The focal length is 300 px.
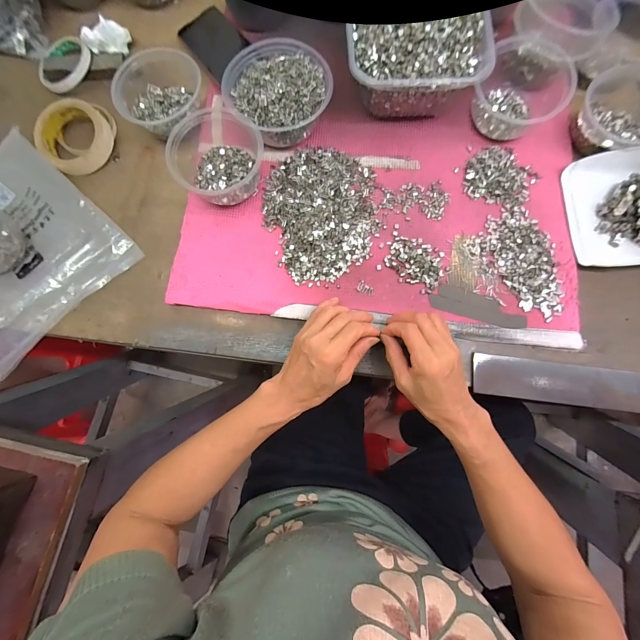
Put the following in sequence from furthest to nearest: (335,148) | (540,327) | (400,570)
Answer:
(335,148) → (540,327) → (400,570)

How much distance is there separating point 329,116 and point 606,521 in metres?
0.714

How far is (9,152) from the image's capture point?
1.354 feet

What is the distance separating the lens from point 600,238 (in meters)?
0.395

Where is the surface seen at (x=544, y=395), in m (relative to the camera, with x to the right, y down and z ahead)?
(0.273, 0.092, 0.368)

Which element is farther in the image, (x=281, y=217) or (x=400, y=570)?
(x=281, y=217)

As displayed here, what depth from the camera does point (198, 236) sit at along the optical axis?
40.8 centimetres

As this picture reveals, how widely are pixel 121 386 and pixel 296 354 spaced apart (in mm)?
846

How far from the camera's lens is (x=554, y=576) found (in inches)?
11.22

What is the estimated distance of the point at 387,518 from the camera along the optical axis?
16.24 inches

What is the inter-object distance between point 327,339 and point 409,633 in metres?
0.237

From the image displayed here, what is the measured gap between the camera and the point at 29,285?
0.405 metres

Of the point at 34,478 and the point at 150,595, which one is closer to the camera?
the point at 150,595

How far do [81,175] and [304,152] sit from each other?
12.37 inches

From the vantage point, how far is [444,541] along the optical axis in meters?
0.486

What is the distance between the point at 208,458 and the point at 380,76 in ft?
1.588

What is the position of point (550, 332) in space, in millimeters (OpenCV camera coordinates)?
(284, 15, 373)

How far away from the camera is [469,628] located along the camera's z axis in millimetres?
231

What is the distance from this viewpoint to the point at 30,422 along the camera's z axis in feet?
1.966

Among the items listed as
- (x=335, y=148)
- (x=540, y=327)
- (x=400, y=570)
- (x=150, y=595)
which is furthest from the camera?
(x=335, y=148)

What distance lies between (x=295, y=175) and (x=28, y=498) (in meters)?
0.549

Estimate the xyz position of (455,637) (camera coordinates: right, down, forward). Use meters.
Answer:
(0.101, 0.237, 0.225)

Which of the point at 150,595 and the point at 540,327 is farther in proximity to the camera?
the point at 540,327
